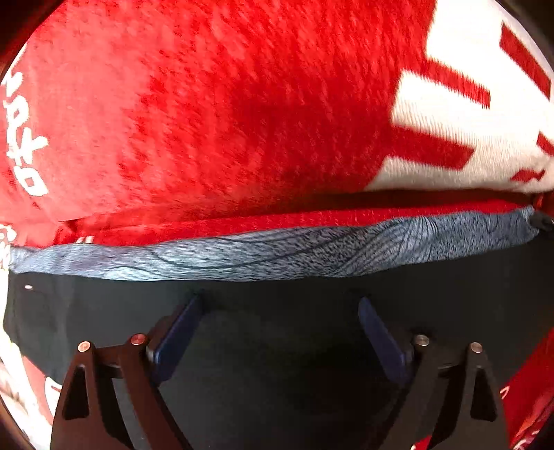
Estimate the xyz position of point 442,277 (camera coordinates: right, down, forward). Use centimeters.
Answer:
(11.0, 3.2, 11.1)

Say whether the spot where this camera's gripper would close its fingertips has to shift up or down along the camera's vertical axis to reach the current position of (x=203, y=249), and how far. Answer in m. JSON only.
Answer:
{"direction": "up", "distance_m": 0.025}

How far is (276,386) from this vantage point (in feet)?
0.348

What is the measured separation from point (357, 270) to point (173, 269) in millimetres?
108

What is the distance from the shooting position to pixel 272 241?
4.06 inches

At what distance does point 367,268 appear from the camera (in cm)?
11.4

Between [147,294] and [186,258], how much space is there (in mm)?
52

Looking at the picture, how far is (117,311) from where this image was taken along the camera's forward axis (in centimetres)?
12.5

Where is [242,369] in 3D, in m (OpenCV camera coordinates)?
(-0.022, 0.086, 0.111)

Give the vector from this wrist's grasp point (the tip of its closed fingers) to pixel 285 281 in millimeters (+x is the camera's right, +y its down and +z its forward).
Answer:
(4, -6, -11)

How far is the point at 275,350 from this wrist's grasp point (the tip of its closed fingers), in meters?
0.040

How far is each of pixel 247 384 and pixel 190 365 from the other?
0.132 feet

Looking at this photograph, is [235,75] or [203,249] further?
[203,249]

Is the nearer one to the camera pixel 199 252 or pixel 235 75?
pixel 235 75

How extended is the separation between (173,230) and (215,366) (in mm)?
89

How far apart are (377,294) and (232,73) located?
0.130m

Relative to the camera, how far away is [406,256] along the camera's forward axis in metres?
0.111

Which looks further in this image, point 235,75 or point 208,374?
point 208,374

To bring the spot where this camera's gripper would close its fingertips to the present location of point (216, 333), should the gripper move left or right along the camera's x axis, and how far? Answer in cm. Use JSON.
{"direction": "left", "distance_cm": 3.9}

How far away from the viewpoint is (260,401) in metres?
0.104

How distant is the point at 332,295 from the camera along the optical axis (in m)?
0.116

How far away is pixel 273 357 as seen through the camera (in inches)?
4.38

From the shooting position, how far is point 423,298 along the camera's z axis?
0.359 ft

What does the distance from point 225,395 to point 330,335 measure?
81mm

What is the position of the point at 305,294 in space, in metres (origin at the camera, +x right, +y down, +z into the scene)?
(0.015, 0.036, 0.118)
